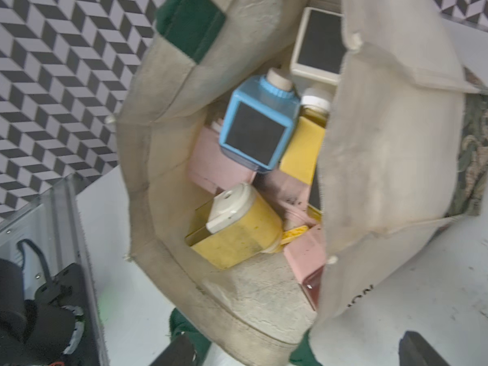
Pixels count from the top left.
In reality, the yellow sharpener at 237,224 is 3 inches wide.
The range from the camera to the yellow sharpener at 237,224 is 11 inches.
